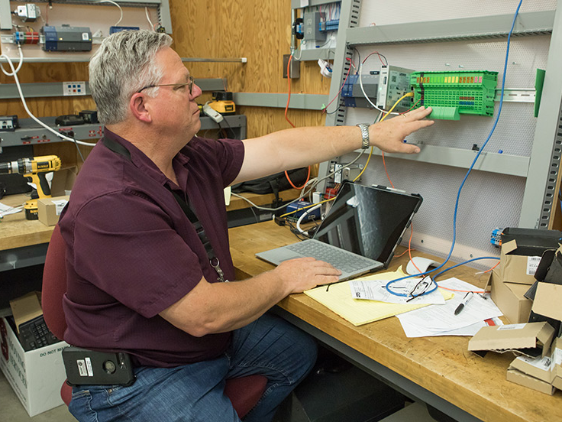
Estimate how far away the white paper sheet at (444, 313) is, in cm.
124.7
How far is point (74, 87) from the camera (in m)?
2.762
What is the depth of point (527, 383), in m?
0.962
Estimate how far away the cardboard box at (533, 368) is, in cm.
97.1
